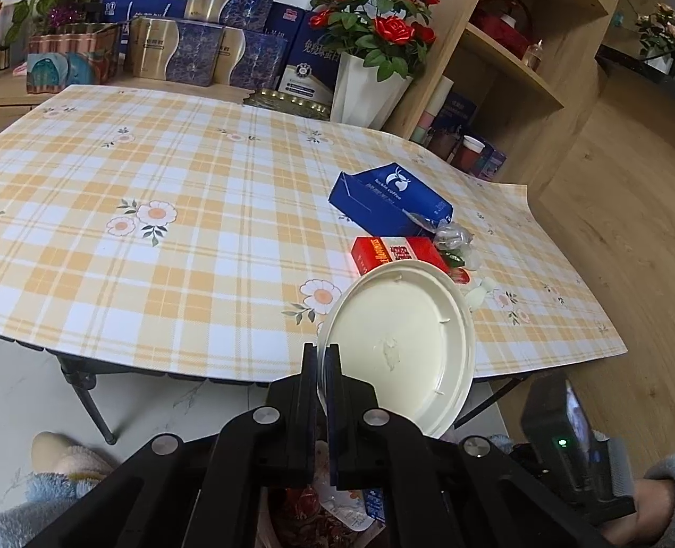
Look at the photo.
(1) Between the surface at 550,83 and the surface at 236,219, what's closest to the camera?
Solution: the surface at 236,219
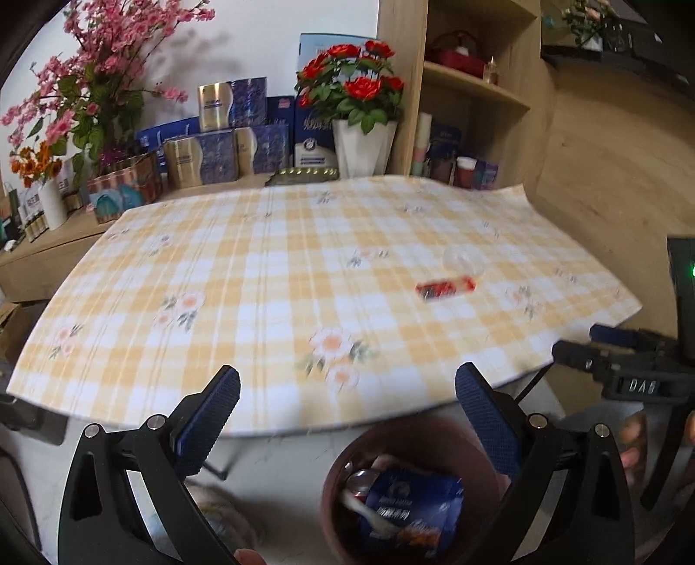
(2) Between the surface at 336,379 and the surface at 289,190, what's closest to the camera?
Solution: the surface at 336,379
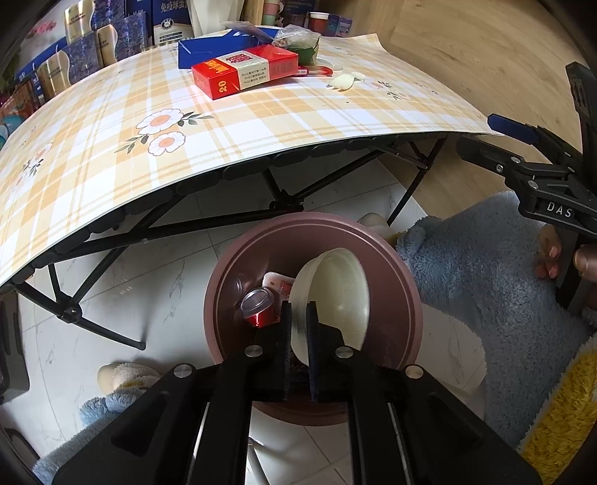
(3) Between the surface at 388,310 and the surface at 433,365, what's closest to the camera?
Solution: the surface at 388,310
